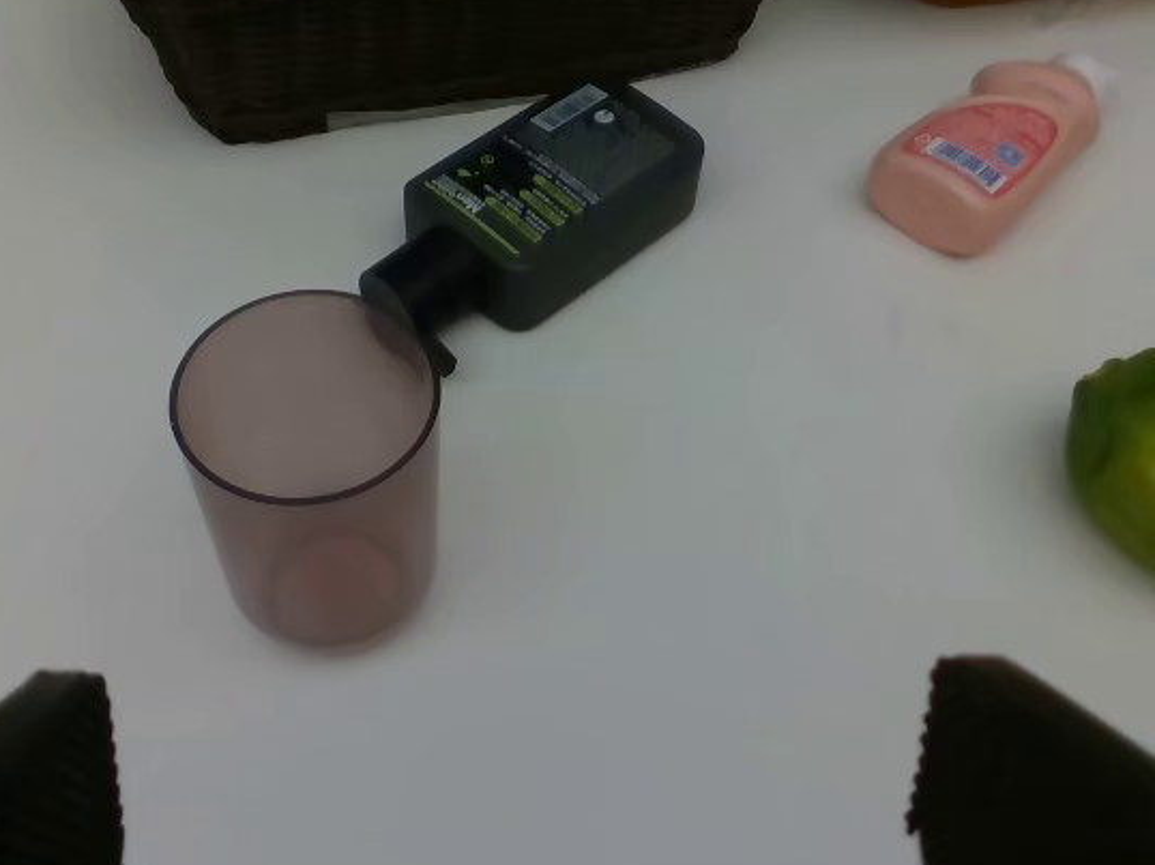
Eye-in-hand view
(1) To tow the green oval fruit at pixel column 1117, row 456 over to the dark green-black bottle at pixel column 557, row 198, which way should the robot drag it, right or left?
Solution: left
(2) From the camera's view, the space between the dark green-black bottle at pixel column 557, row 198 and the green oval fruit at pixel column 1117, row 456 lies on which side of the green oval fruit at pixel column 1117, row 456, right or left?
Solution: left
